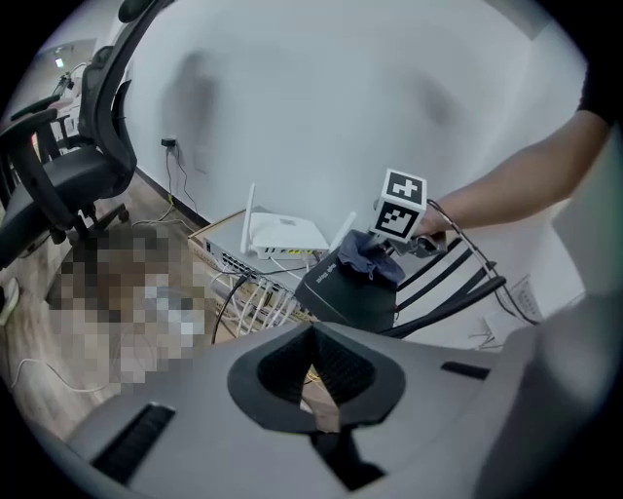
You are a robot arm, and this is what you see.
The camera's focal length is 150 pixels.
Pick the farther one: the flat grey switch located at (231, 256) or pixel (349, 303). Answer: flat grey switch located at (231, 256)
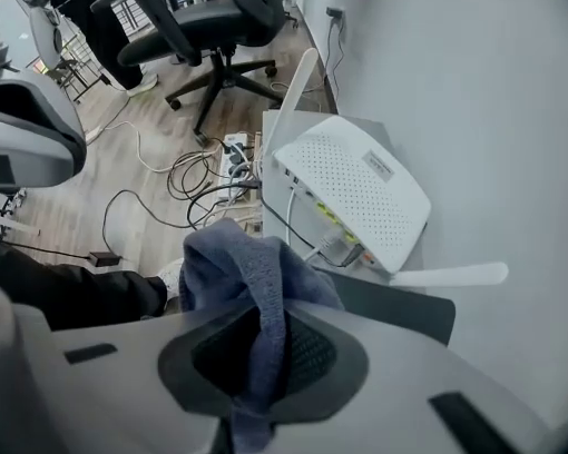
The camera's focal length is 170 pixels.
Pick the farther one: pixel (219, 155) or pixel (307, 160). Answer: pixel (219, 155)
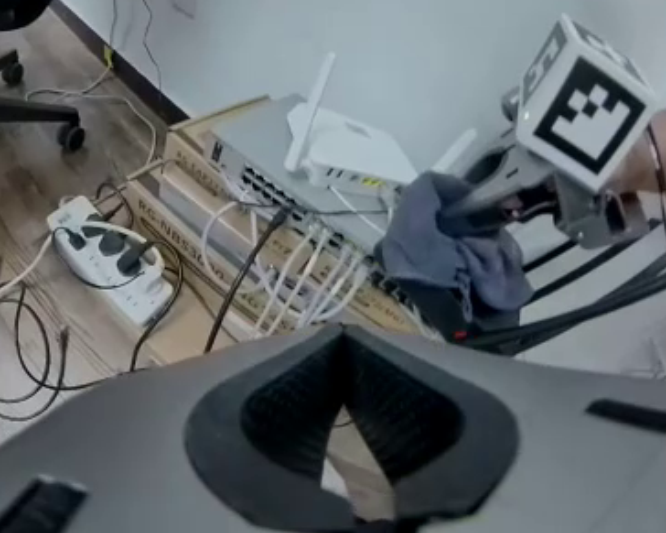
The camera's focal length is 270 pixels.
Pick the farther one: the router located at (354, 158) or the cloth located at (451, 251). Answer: router
